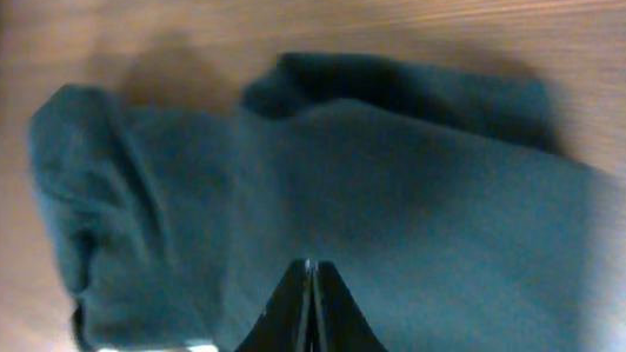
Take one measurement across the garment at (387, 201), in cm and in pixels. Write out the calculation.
True size ~ 30.1 cm
Edges: (40, 200), (588, 202)
Size in the image = sqrt((588 - 40)**2 + (202 - 200)**2) = 548 px
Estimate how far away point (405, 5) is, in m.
0.19
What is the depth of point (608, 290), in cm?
15.8
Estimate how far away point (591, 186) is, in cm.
15.6
